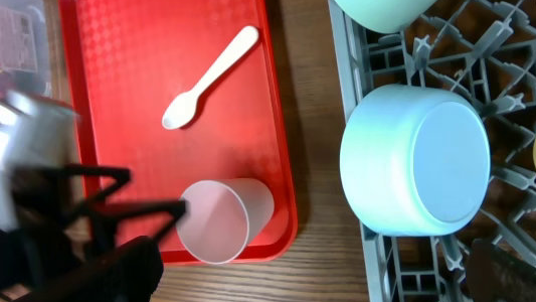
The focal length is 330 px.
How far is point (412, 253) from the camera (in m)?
0.318
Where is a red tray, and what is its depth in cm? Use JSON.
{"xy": [156, 8], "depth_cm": 40.8}
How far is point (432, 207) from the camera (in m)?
0.203
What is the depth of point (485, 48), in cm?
25.7
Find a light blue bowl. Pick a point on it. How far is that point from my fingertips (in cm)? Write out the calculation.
Where the fingertips would meet: at (309, 254), depth ≈ 9.5 cm
Light blue bowl: at (415, 149), depth ≈ 19.7 cm
Ahead = object depth - fingertip depth = 19.7 - 9.5 = 10.2 cm
Right of the fingertips ≈ 6.4 cm
Down from the fingertips ≈ -2.6 cm
Total distance = sqrt(ahead^2 + right^2 + down^2) = sqrt(10.2^2 + 6.4^2 + (-2.6)^2) = 12.3 cm
